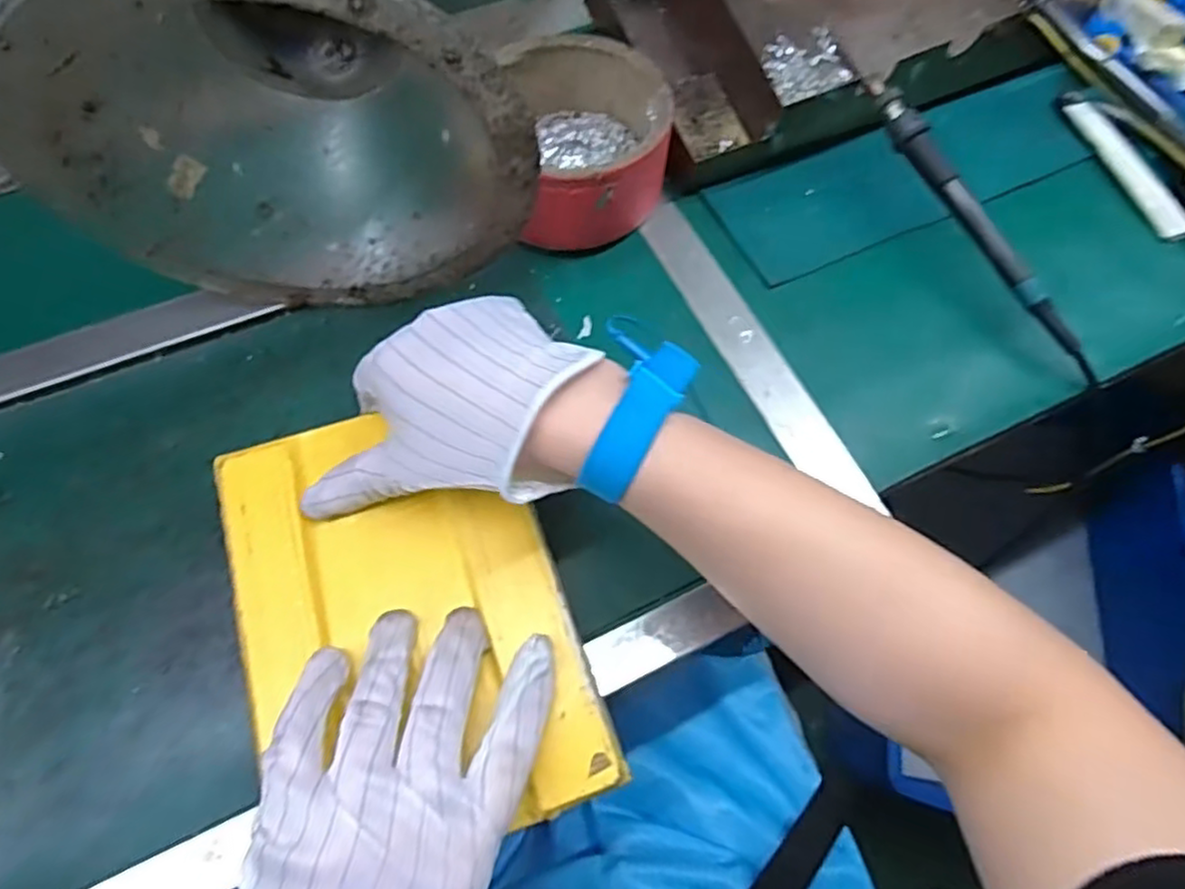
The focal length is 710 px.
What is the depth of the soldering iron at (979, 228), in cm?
41.3
